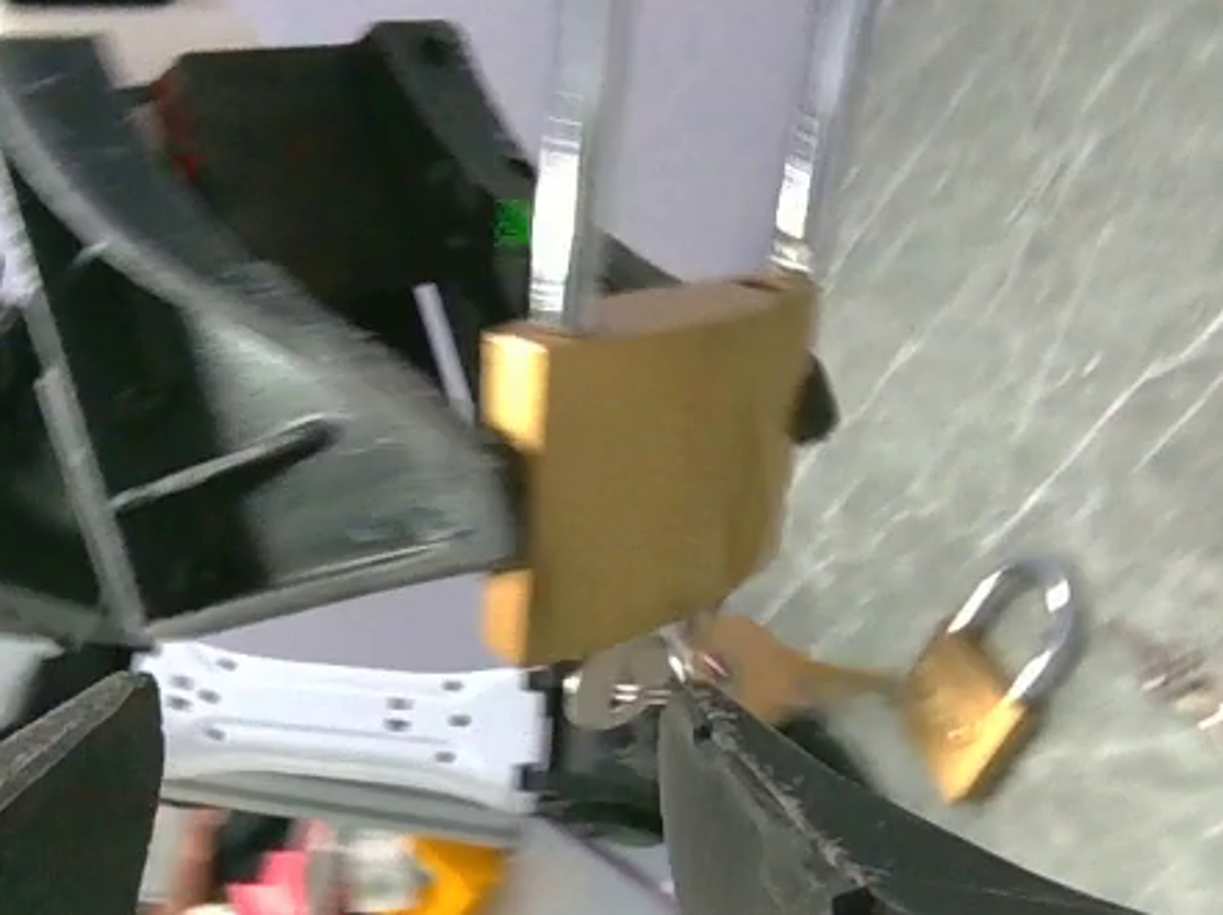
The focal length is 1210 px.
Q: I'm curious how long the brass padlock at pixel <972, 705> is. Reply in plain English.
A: Approximately 10.0 cm.
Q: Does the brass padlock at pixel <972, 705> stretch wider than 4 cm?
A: Yes.
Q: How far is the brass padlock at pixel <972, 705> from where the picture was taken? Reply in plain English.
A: Close to 50.2 cm.
